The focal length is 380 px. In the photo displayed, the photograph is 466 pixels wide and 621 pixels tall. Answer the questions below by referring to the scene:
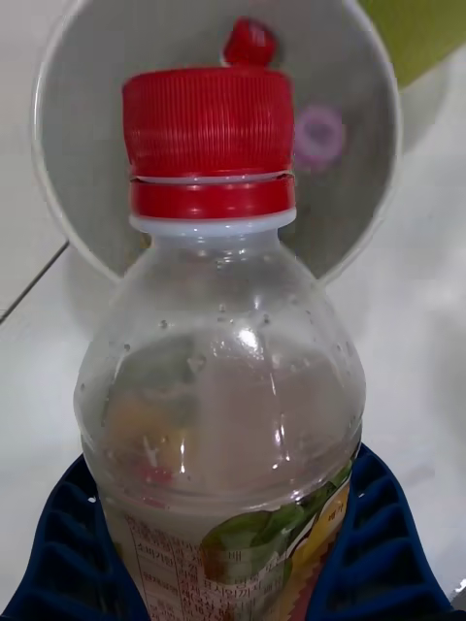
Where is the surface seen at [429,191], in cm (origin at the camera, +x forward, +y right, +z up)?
(45.3, 23.7, 14.5)

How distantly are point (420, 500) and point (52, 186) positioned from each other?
1.745 feet

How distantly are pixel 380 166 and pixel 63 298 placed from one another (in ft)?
1.17

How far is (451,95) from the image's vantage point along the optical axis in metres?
0.45

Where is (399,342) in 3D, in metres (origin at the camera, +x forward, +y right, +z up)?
(0.464, 0.205, -0.036)

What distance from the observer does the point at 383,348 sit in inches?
18.23

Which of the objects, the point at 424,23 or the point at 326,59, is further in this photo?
the point at 424,23

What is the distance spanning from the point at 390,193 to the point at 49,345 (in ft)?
1.28

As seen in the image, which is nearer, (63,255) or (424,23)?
(424,23)

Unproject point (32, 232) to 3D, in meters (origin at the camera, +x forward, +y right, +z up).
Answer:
(0.428, -0.225, 0.091)

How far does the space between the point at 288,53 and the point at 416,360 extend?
0.37 metres

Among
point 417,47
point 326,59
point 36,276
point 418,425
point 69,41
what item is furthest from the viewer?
point 418,425

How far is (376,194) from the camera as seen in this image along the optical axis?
232 millimetres

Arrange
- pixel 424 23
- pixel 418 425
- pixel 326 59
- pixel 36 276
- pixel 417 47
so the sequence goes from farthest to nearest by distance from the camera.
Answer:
pixel 418 425 → pixel 36 276 → pixel 417 47 → pixel 424 23 → pixel 326 59

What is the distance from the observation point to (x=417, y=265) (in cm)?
45.8

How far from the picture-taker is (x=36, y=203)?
0.43 metres

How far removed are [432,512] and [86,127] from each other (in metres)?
0.57

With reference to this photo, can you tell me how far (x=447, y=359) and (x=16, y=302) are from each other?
518 millimetres

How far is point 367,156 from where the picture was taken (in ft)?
0.80

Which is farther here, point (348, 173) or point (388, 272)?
point (388, 272)

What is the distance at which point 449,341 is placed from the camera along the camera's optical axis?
46.7 cm

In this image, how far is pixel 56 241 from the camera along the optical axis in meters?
0.43

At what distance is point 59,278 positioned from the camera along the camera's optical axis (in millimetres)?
435
